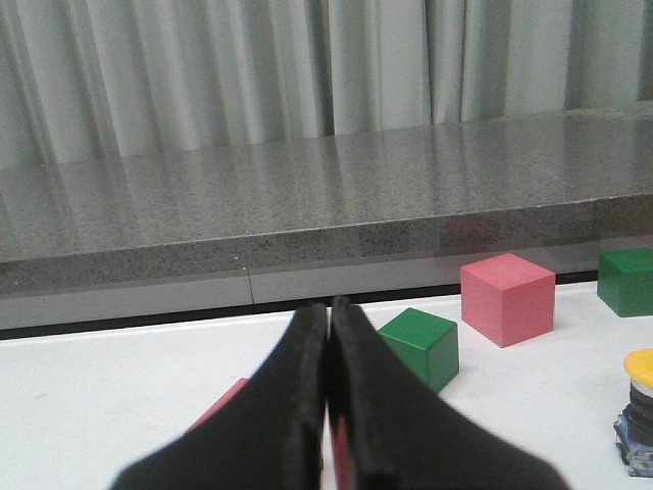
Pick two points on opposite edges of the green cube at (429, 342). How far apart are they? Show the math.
Physical size ≈ 6.8 cm
Endpoints: (400, 313), (458, 371)
Size in the image = √((458 − 400)² + (371 − 313)²) = 82 px
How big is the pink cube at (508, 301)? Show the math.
Physical size ≈ 9.2 cm
Endpoints: (508, 253), (508, 345)
Size in the image = 345 − 253 = 92 px
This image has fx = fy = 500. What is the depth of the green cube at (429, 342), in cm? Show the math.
Distance = focal length × physical size / size in the image = 500 × 6.8 / 82 = 41.5 cm
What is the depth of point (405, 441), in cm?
6.4
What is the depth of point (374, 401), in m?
0.07
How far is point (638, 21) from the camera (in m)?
1.10
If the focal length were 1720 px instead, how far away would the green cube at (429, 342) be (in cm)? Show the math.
Distance = focal length × physical size / size in the image = 1720 × 6.8 / 82 = 142.6 cm
